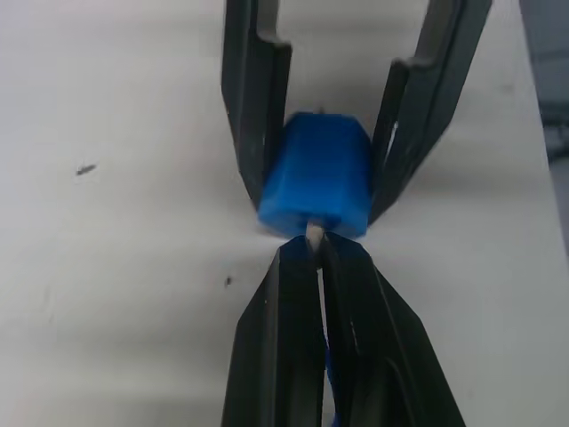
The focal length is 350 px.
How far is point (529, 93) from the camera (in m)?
0.129
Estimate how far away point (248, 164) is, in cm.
10.1
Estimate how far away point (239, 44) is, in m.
0.081
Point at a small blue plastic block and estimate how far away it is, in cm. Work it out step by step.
Location: (316, 184)
Opposite edges: (270, 173), (370, 176)
Apparent span = sqrt((370 - 270)^2 + (176 - 173)^2) = 100 px
Actual span ≈ 2.8 cm
Depth = focal length * actual span / apparent span = 350 * 2.8 / 100 = 9.8 cm
